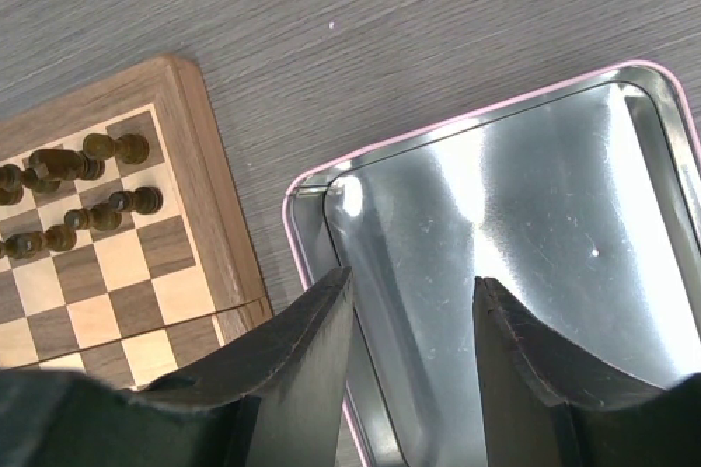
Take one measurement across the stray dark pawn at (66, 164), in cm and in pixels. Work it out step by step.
Actual span ≈ 3.6 cm
Edges: (30, 164), (103, 164)
Span in pixels = 103 − 30 = 73 px
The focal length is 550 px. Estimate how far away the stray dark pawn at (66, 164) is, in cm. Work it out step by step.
Distance from the camera = focal length × actual span ÷ span in pixels = 550 × 3.6 ÷ 73 = 27.1 cm
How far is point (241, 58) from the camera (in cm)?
31.3
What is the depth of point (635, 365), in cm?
28.0
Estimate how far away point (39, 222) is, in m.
0.320
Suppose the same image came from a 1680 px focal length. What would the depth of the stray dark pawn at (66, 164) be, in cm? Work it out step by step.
Distance from the camera = focal length × actual span ÷ span in pixels = 1680 × 3.6 ÷ 73 = 82.8 cm
